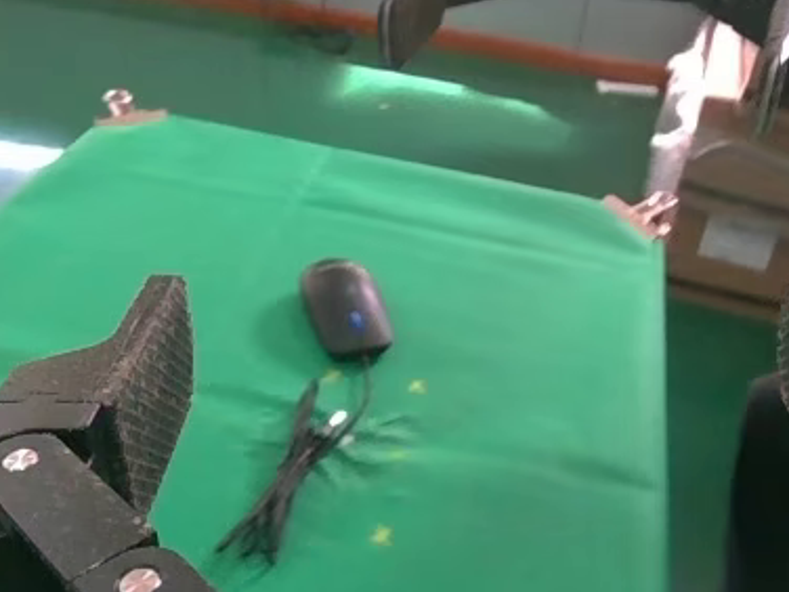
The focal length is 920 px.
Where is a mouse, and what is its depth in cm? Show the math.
Pixel: (351, 322)
Endpoints: (311, 324), (381, 296)
Size in the image = √((381 − 311)² + (324 − 296)²) = 75 px
Physical size ≈ 5.7 cm
Distance from the camera = focal length × physical size / size in the image = 920 × 5.7 / 75 = 69.9 cm
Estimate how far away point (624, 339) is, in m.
0.73
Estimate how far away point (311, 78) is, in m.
2.83
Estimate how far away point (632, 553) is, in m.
0.56
